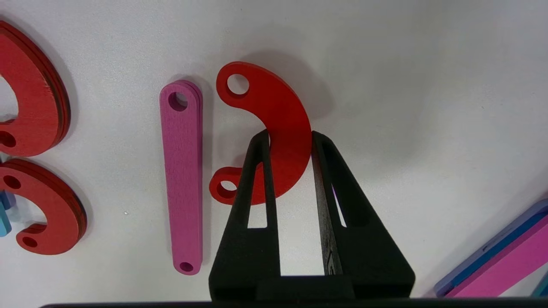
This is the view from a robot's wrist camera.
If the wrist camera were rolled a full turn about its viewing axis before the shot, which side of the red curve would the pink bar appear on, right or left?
Left

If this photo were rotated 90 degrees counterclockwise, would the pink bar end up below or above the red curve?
Below

